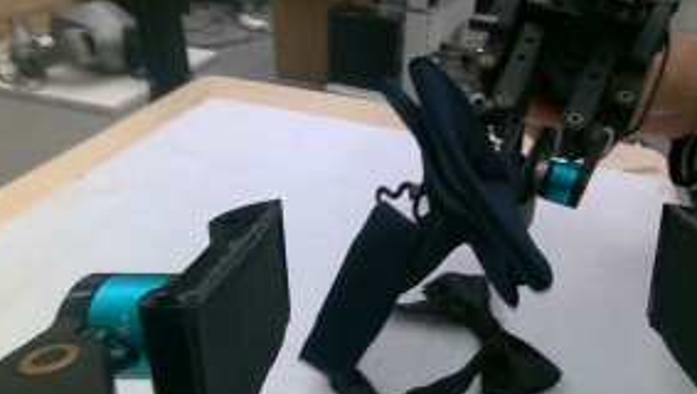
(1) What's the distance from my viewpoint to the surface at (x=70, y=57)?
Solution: 227.4 cm.
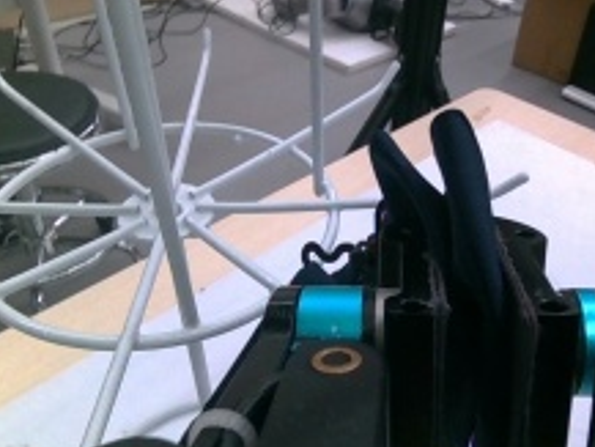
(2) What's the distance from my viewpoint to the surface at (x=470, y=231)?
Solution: 8.7 cm.
